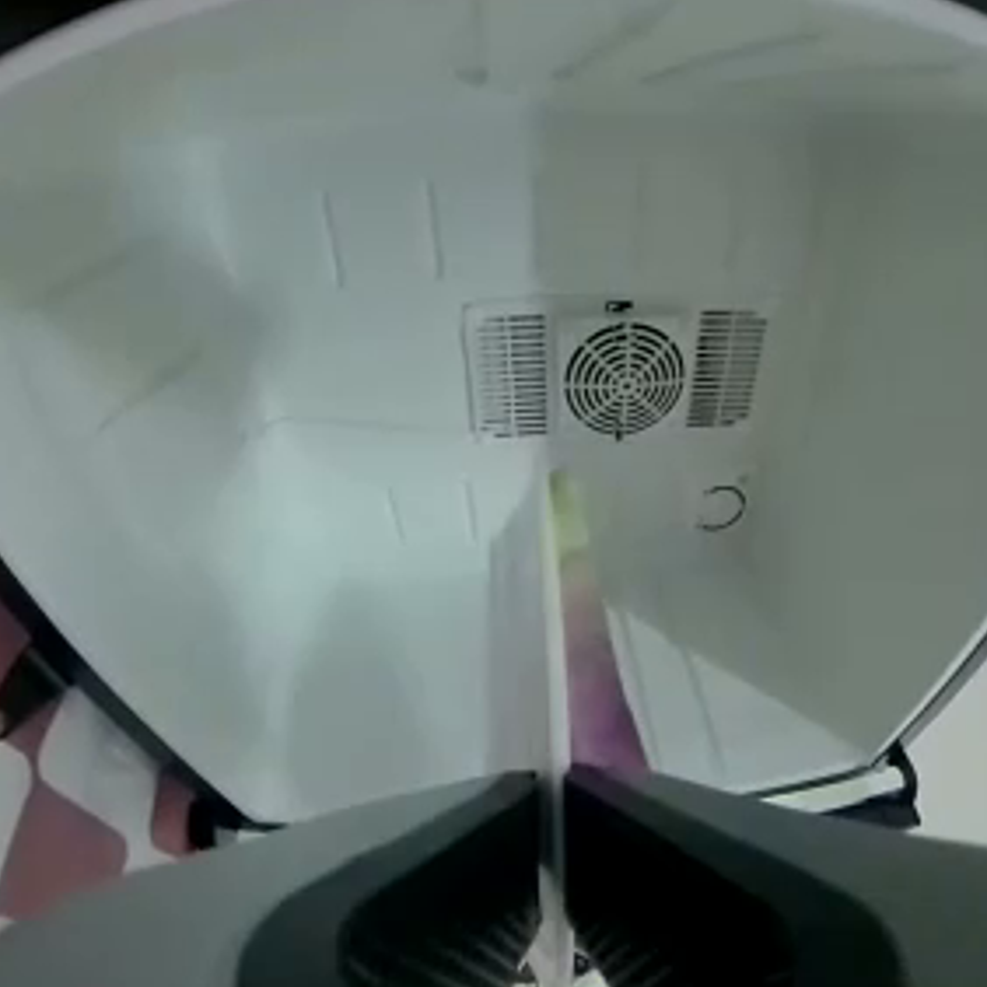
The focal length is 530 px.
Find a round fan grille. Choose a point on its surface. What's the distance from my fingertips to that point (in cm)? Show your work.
Where the fingertips would meet: pixel (566, 765), depth: about 11.0 cm
Round fan grille: pixel (624, 376), depth: about 36.4 cm
Forward = object depth - fingertip depth = 36.4 - 11.0 = 25.4 cm
Right of the fingertips: about 5.9 cm
Down from the fingertips: about -15.8 cm
Straight-line distance = sqrt(forward^2 + right^2 + down^2) = sqrt(25.4^2 + 5.9^2 + (-15.8)^2) = 30.5 cm
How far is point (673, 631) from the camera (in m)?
0.419
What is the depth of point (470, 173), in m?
0.271
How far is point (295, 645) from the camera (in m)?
0.395
